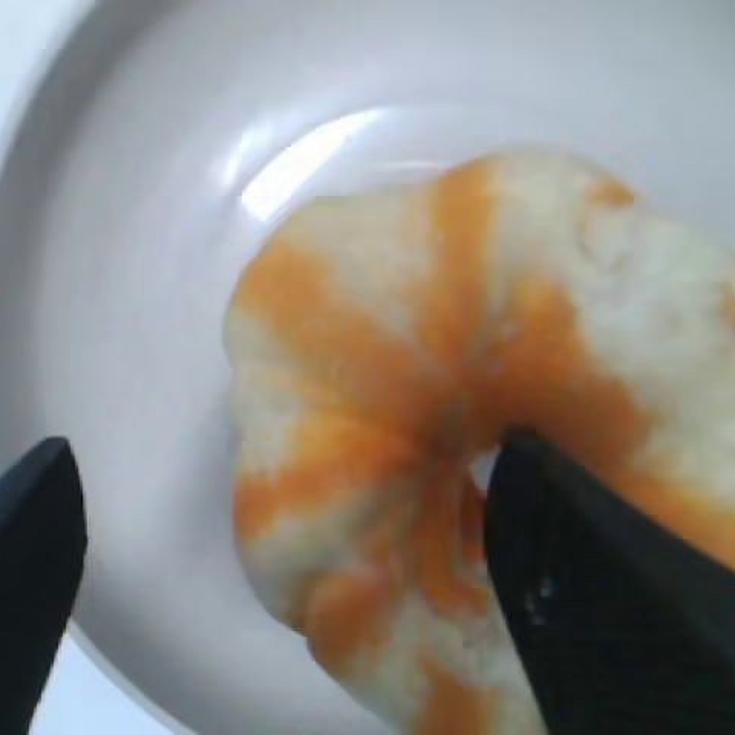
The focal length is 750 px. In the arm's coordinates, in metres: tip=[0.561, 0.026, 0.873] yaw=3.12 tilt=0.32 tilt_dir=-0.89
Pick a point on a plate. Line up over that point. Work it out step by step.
Plate: at (184, 121)
Going straight down, the gripper lands at: (348, 375)
Offset right in the picture ≈ -0.044 m
Offset up in the picture ≈ 0.068 m
Picture right, in the arm's axes = (cos(yaw), sin(yaw)) = (cos(3.12), sin(3.12)) = (-1.000, 0.022)
Picture up, in the arm's axes = (-sin(yaw), cos(yaw)) = (-0.022, -1.000)
Move = offset right × picture right + offset up × picture up = -0.044 × (-1.000, 0.022) + 0.068 × (-0.022, -1.000) = (0.043, -0.069) m
Target = tip + move = (0.561, 0.026) + (0.043, -0.069) = (0.604, -0.043) m
Length of the move = √(0.043² + (-0.069)²) = 0.081 m
Lined up to begin with (within 0.02 m)? 0.081 ≥ 0.02, so no
